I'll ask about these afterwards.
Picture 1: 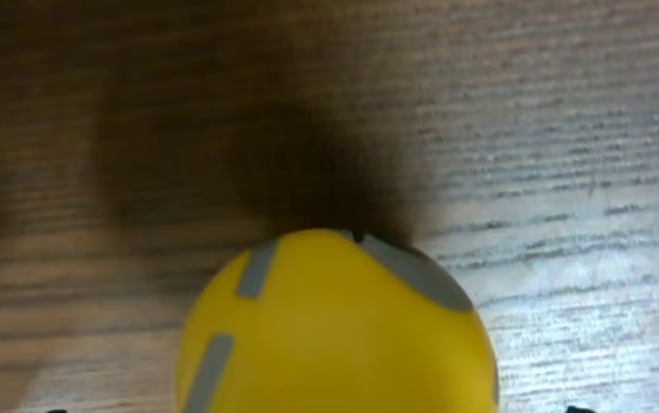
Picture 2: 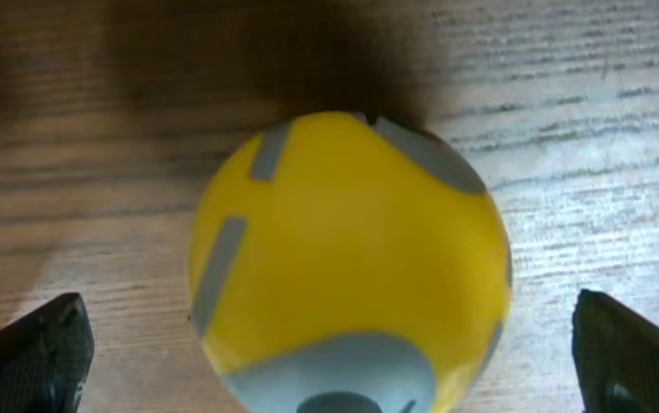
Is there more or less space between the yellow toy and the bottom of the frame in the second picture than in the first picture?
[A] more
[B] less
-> A
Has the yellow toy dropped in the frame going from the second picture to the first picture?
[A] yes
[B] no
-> A
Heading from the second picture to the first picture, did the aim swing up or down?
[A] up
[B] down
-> A
